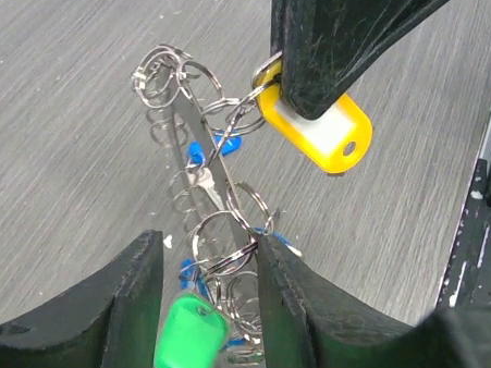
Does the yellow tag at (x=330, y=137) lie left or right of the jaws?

Right

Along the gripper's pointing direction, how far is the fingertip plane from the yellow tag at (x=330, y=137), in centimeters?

2.3 centimetres

